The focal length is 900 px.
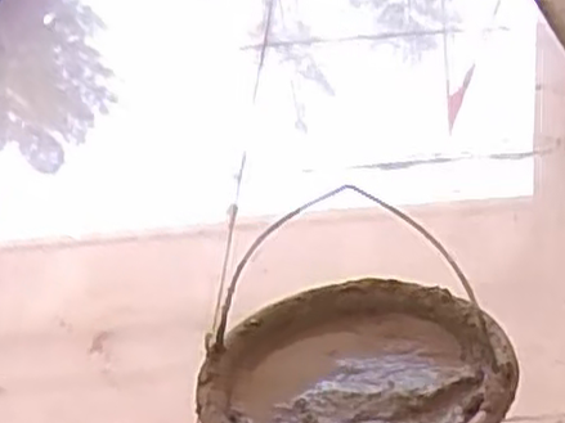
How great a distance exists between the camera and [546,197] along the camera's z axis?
4.252ft

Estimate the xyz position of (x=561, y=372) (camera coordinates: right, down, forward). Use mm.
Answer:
(292, 168, 902)

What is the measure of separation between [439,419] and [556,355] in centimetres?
30.3

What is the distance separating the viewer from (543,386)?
0.89 metres

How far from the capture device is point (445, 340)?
770 millimetres

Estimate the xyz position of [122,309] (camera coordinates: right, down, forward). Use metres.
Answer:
(-0.201, 0.127, 1.177)

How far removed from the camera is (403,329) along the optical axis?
0.80 m

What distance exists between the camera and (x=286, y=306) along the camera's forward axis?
84.3 centimetres

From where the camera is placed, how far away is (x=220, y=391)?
732mm

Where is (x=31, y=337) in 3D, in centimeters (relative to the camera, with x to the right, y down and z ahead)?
(-30.5, 15.8, 115.1)

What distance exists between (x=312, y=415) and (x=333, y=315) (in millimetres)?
138

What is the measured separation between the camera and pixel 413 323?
802 mm

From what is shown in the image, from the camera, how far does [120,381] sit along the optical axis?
106.5 cm

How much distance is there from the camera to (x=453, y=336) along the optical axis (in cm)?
76.8
